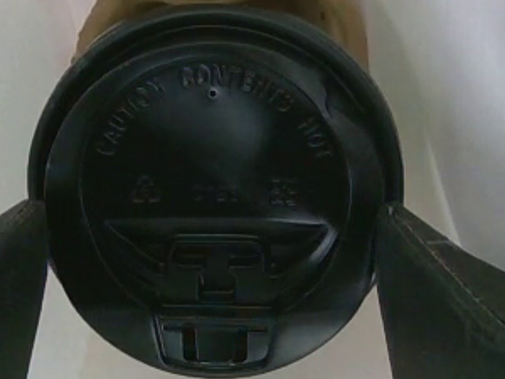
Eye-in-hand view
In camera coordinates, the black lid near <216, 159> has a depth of 5.7 in.
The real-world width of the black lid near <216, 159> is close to 3.0 in.
